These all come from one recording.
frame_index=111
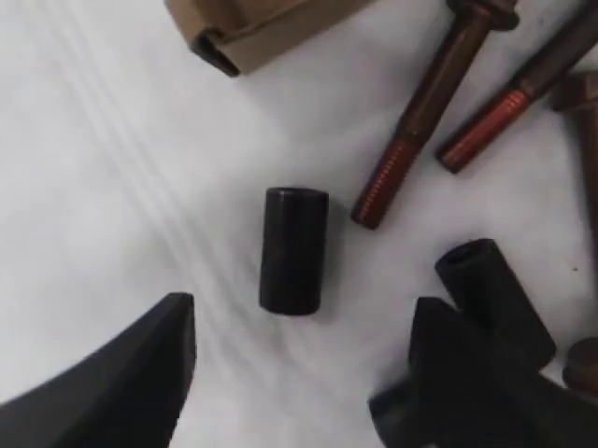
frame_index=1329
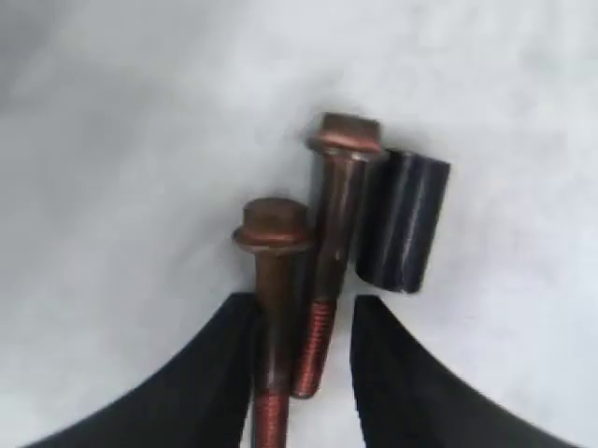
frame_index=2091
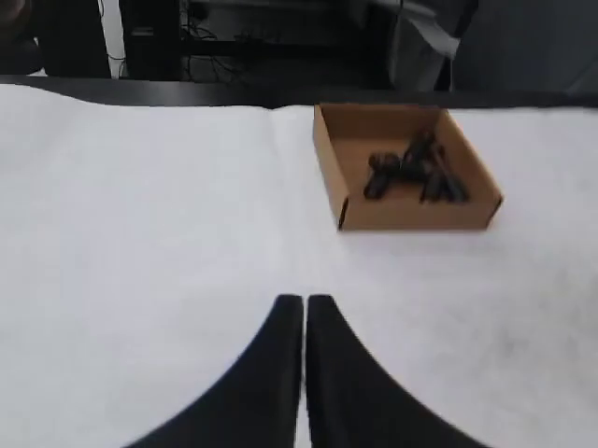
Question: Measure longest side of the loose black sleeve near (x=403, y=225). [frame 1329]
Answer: Maybe 3.2 centimeters.

